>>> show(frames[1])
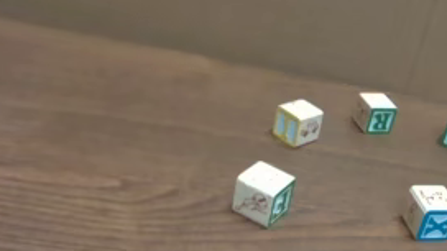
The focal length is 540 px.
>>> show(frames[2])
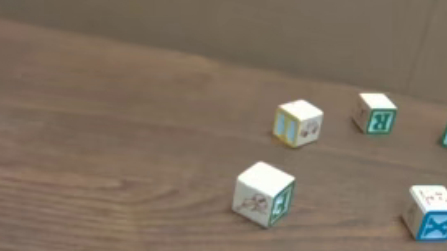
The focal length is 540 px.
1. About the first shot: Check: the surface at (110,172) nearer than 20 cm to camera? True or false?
false
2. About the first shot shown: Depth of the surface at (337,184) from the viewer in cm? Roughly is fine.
The surface at (337,184) sits about 43 cm away.
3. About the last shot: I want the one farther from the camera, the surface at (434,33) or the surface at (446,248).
My answer is the surface at (434,33).
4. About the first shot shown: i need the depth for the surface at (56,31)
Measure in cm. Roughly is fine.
Its depth is about 62 cm.
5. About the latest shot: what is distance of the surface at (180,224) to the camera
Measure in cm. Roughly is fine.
That's 37 cm.
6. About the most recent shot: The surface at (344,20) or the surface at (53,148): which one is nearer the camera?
That's the surface at (53,148).
